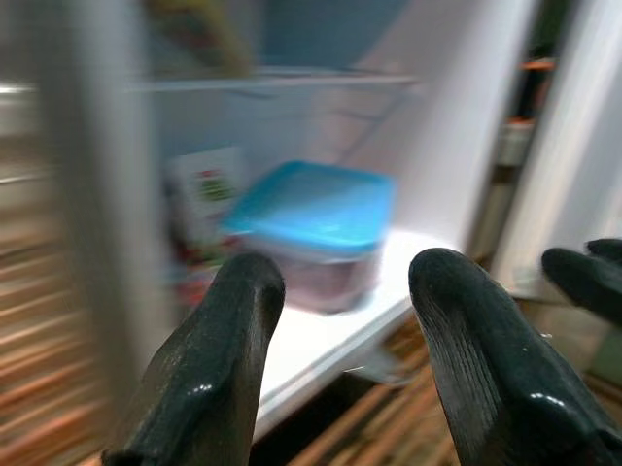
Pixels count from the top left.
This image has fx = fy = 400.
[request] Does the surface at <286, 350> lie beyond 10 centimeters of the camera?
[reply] yes
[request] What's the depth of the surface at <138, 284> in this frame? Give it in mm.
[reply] Maybe 157 millimeters.
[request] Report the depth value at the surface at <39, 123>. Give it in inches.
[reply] The depth is 4.8 inches.
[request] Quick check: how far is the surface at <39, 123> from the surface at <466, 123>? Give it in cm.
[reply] Roughly 39.1 centimeters in a straight line.
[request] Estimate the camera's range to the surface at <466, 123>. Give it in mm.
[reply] Roughly 415 millimeters.
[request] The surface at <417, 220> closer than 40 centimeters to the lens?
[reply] no
